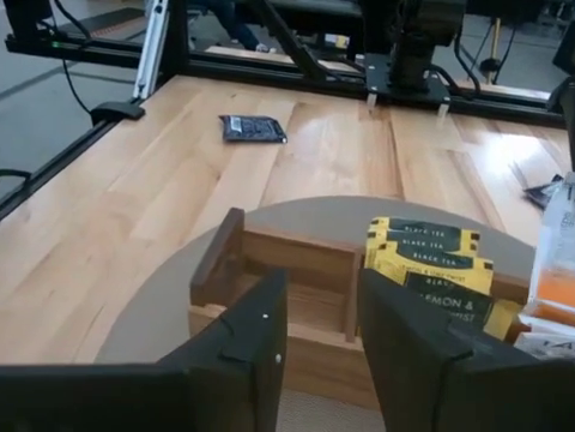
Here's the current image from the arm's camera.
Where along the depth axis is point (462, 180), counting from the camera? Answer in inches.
16.9 inches.

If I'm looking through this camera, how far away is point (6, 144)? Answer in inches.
76.9 inches.

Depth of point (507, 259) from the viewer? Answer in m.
0.324 meters.

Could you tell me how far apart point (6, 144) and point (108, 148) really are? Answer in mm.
1985 millimeters.

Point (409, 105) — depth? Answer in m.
0.584 meters.

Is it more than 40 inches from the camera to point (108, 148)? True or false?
False.

